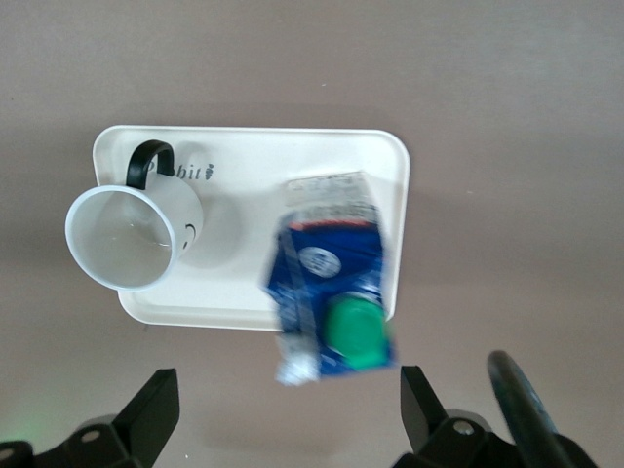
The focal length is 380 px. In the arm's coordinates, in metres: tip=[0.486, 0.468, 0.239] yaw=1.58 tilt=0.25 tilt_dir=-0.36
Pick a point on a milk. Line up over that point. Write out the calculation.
Milk: pixel (329, 289)
Spot straight below the gripper: (305, 295)
Offset right in the image ≈ 0.014 m
Offset up in the image ≈ 0.003 m
Image right, in the arm's axes = (cos(yaw), sin(yaw)) = (cos(1.58), sin(1.58)) = (-0.009, 1.000)
Image up, in the arm's axes = (-sin(yaw), cos(yaw)) = (-1.000, -0.009)
Move = offset right × image right + offset up × image up = 0.014 × (-0.009, 1.000) + 0.003 × (-1.000, -0.009) = (-0.003, 0.014) m
Goal = tip + move = (0.486, 0.468) + (-0.003, 0.014) = (0.483, 0.482) m
Distance to move = √((-0.003)² + 0.014²) = 0.014 m
Lined up before moving (within 0.02 m)? 0.014 < 0.02, so yes
